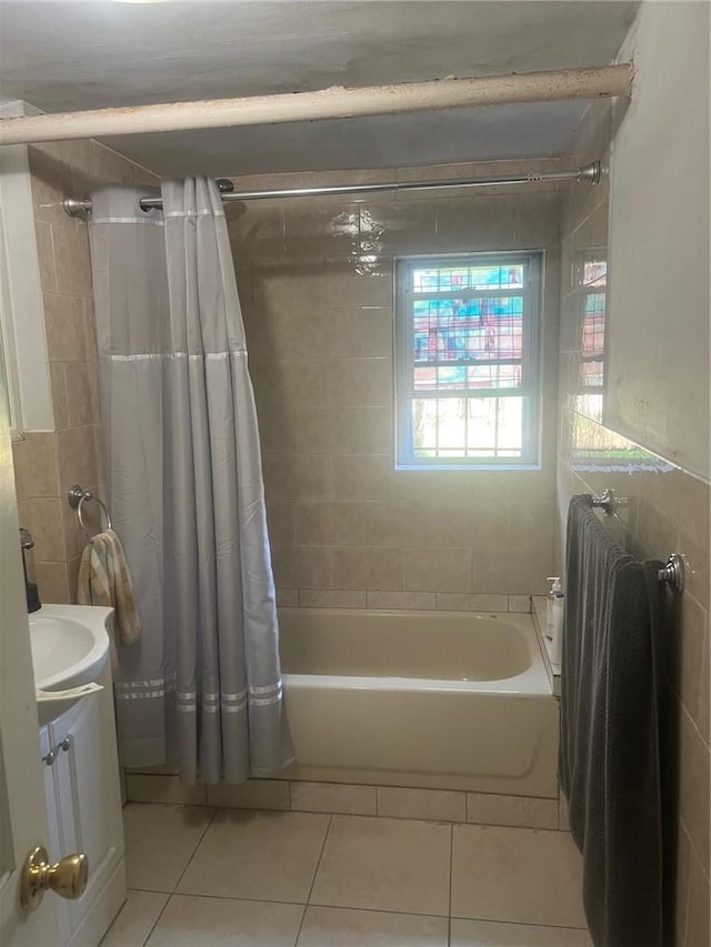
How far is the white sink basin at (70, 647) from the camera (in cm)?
186.7
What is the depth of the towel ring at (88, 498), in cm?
221.7
